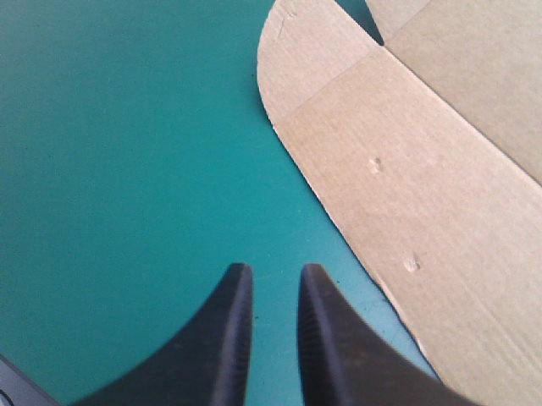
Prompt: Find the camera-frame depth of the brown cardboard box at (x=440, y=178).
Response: 260 millimeters

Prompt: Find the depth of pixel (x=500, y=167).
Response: 254 millimeters

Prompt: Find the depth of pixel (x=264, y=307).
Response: 252 millimeters

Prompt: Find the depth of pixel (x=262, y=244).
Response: 274 millimeters

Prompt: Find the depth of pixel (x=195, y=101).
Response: 358 millimeters

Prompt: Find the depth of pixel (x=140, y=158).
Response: 340 millimeters

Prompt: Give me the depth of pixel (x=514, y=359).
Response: 205 millimeters

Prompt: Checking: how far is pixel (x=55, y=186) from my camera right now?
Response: 348 millimeters

